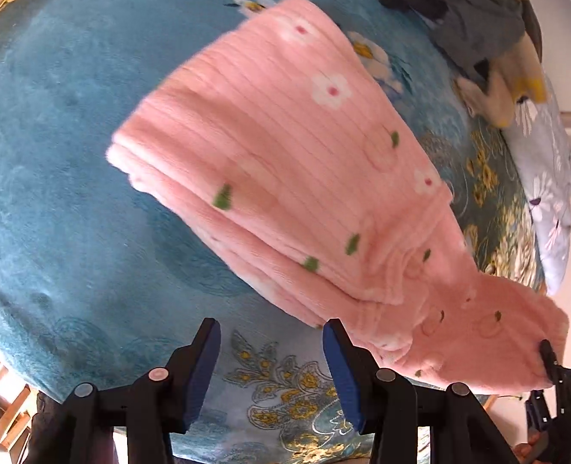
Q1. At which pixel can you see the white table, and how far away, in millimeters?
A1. I can't tell, because I don't see any white table.

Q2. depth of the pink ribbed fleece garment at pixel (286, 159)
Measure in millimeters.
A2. It's about 176 millimetres away.

